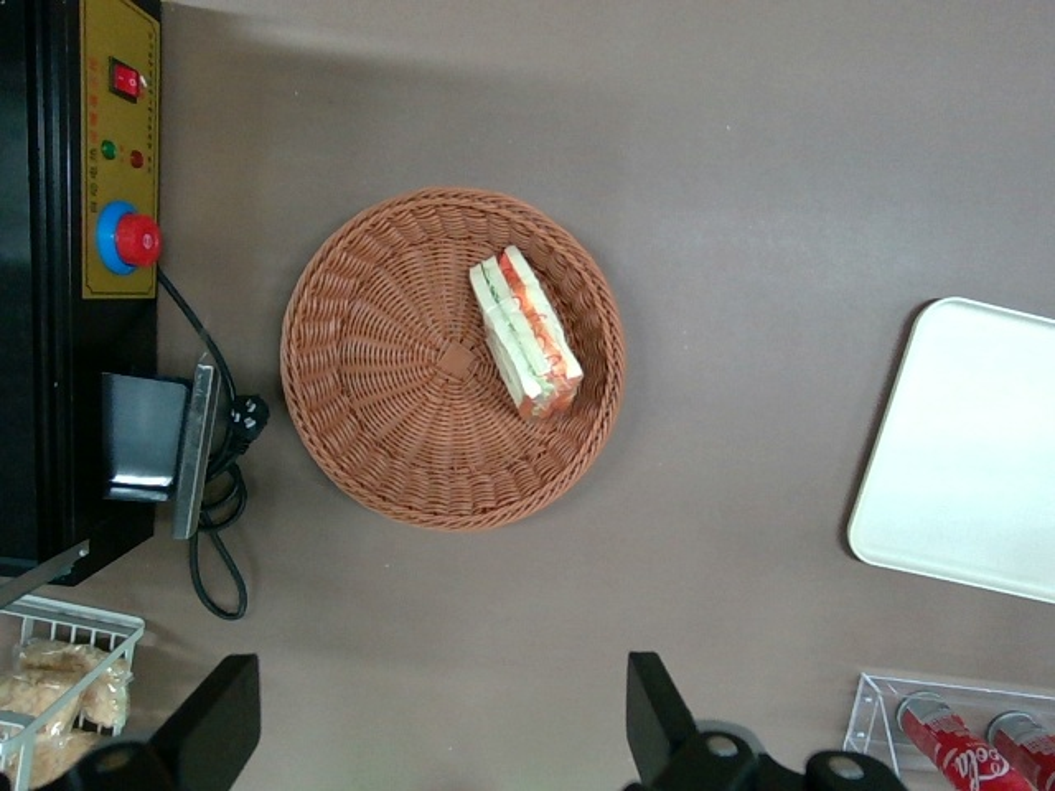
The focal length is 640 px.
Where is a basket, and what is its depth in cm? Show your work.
Position in the image: (401, 404)
Endpoints: (282, 359), (623, 359)
Size in pixels = 623 - 282 = 341 px
Physical size ≈ 28.9 cm
Distance = focal length * physical size / size in pixels = 640 * 28.9 / 341 = 54.2 cm
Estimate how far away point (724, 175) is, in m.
0.575
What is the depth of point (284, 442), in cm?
61.0
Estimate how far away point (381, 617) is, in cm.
63.7
